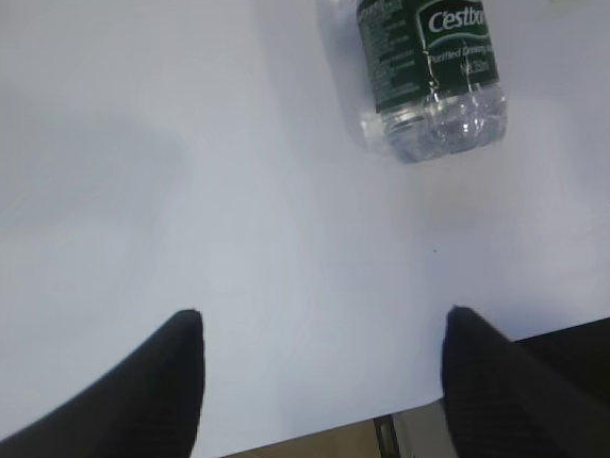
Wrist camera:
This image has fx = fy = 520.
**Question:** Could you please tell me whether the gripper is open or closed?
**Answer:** The gripper is open.

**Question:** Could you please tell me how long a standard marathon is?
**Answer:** A standard marathon is 42.195 kilometres long.

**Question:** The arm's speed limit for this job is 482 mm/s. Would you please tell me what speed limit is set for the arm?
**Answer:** The arm's speed limit is 482 mm/s.

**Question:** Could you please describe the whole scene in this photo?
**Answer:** A clear plastic bottle with a green label lies on a plain white surface near the top of the photo. Two dark, blurry gripper fingers reach in from the bottom corners. Below the edge of the white surface, a brownish area and some dark shapes can be seen.

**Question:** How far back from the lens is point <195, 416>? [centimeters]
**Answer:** 11 cm

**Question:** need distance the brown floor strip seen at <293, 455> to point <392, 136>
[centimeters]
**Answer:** 21 cm

